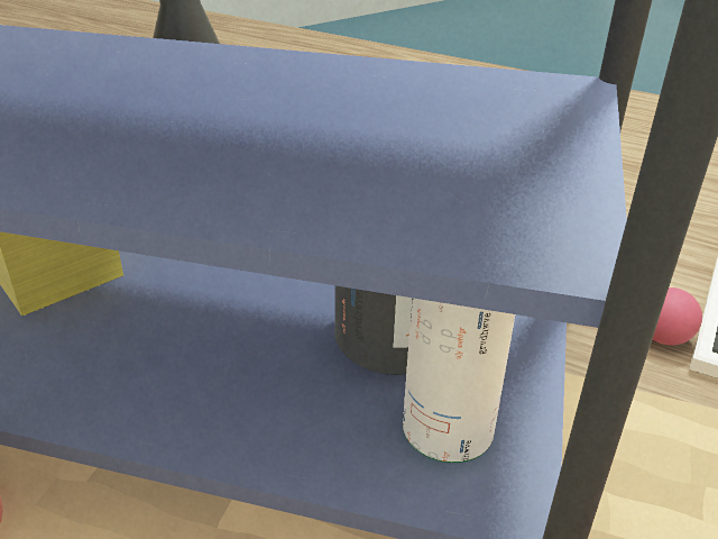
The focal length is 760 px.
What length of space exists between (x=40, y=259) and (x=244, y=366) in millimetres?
165

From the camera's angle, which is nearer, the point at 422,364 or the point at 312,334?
the point at 422,364

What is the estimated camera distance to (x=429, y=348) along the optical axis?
1.280ft

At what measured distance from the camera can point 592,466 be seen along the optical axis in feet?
1.087

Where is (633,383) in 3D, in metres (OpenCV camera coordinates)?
(0.107, 0.044, 0.304)

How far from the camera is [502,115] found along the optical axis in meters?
0.427

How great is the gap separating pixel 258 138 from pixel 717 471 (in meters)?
0.325

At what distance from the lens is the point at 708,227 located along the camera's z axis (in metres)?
0.668

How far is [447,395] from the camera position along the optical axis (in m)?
0.401

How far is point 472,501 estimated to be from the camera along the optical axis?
0.415 m

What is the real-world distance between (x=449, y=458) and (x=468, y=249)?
158 mm

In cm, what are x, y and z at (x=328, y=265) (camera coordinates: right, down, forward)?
(-1.3, -0.2, 31.5)

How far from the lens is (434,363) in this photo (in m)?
0.393

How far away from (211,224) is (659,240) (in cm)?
18.0

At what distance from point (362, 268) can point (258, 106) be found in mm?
165

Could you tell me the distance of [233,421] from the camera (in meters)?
0.457

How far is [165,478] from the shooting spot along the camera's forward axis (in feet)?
1.417

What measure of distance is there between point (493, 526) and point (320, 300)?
0.212 meters

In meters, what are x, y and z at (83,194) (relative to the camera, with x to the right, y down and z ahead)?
(-0.130, -0.035, 0.351)
